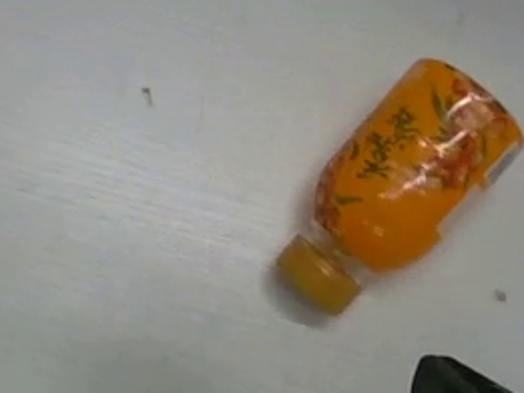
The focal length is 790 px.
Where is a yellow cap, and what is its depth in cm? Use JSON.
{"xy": [304, 265], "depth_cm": 36.7}
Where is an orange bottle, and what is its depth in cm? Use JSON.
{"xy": [438, 141], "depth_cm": 33.9}
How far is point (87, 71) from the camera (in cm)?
40.4
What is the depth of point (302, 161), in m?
0.407
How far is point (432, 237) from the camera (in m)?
0.355
